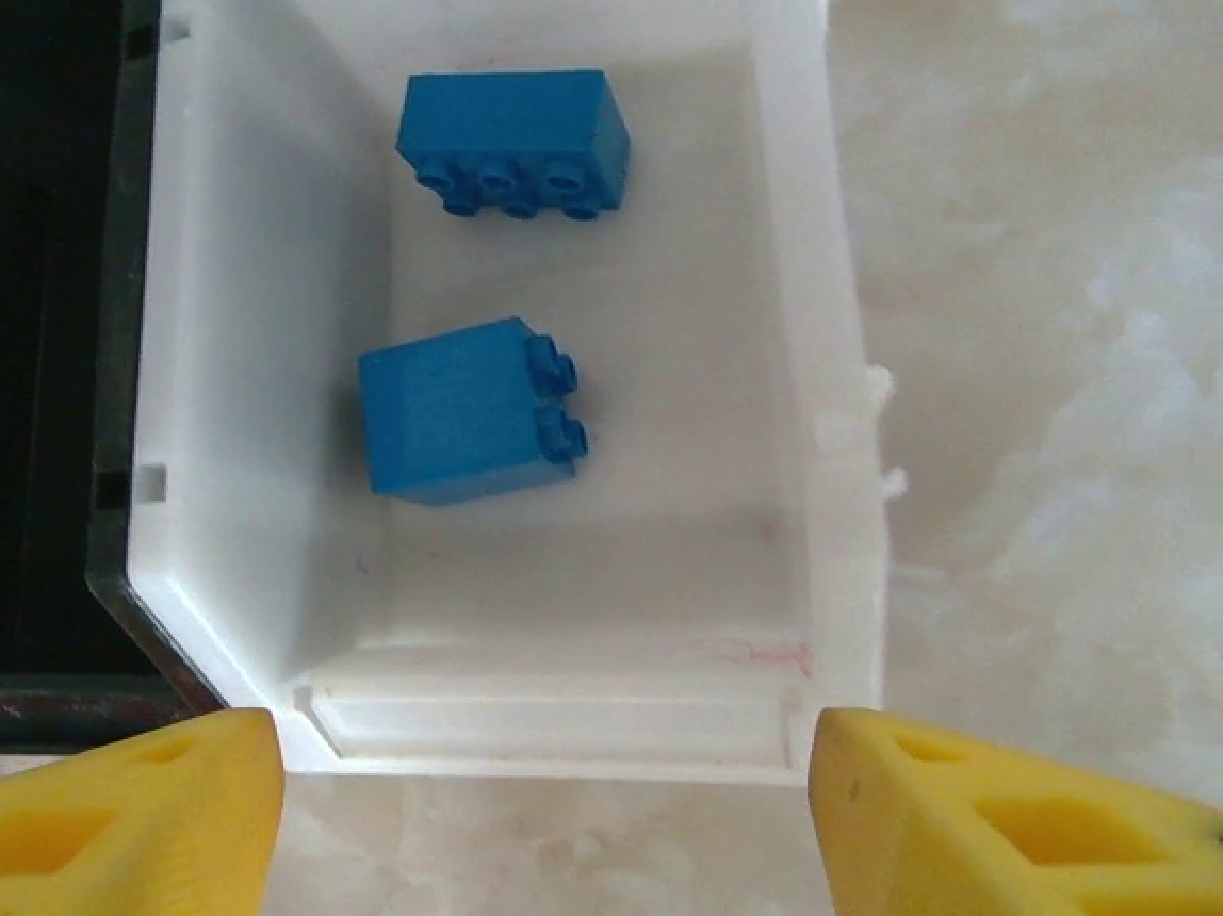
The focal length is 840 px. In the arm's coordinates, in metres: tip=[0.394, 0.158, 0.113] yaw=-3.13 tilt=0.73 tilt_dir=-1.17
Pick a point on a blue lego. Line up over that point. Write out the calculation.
Blue lego: at (514, 139)
Where the gripper would land: (651, 701)
Offset right in the picture ≈ -0.029 m
Offset up in the picture ≈ 0.118 m
Picture right, in the arm's axes = (cos(yaw), sin(yaw)) = (cos(-3.13), sin(-3.13)) = (-1.000, -0.012)
Picture up, in the arm's axes = (-sin(yaw), cos(yaw)) = (0.012, -1.000)
Move = offset right × picture right + offset up × picture up = -0.029 × (-1.000, -0.012) + 0.118 × (0.012, -1.000) = (0.030, -0.118) m
New position = tip + move = (0.394, 0.158) + (0.030, -0.118) = (0.424, 0.040) m
Length of the move = √(0.030² + (-0.118)²) = 0.122 m
Lined up before moving (within 0.02 m)? 0.122 ≥ 0.02, so no
